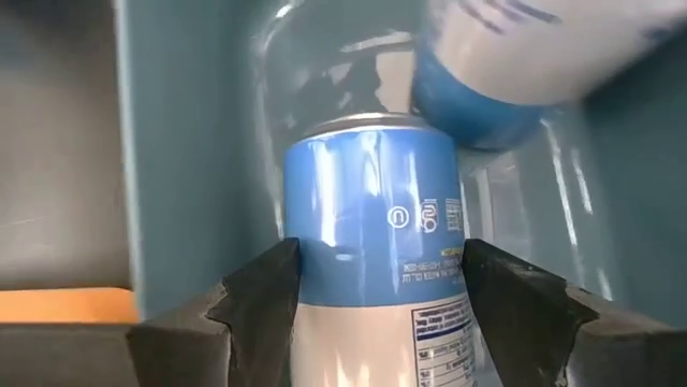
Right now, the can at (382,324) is 2.1 centimeters from the gripper tips.
